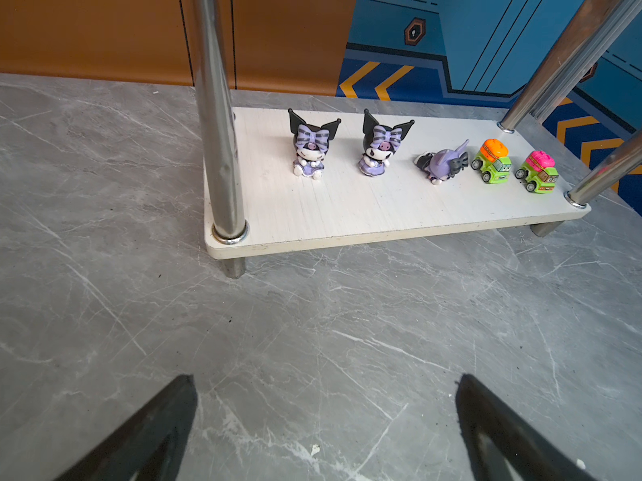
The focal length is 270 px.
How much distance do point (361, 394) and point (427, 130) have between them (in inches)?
13.63

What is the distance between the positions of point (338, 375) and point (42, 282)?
0.910 feet

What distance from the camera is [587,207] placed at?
0.370m

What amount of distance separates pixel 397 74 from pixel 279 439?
2.084 feet

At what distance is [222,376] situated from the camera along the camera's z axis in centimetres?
23.3

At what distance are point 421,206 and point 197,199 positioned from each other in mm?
265

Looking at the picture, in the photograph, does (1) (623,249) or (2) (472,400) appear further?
(1) (623,249)

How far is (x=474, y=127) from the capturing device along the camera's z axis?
43.4 centimetres

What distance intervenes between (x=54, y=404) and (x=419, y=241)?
0.381 metres

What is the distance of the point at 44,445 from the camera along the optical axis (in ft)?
0.627

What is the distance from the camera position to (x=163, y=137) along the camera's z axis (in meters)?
0.378

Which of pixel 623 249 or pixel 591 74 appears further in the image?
pixel 591 74

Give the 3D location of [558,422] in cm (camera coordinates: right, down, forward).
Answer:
(23.5, 16.8, 26.4)

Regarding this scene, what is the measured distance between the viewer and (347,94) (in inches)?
22.89

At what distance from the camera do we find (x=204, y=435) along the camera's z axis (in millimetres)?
210

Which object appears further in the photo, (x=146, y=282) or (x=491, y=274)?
(x=491, y=274)

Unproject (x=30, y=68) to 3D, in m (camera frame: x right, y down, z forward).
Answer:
(-0.439, -0.245, 0.414)

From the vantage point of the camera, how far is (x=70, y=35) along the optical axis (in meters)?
0.400

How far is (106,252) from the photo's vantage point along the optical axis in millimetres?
273

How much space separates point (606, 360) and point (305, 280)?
0.370 m

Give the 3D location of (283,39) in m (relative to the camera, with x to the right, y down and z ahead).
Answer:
(-0.066, -0.332, 0.473)

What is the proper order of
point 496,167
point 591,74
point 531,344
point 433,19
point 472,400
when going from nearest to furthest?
1. point 472,400
2. point 531,344
3. point 496,167
4. point 433,19
5. point 591,74

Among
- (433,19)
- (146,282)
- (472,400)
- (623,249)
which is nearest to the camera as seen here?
(472,400)
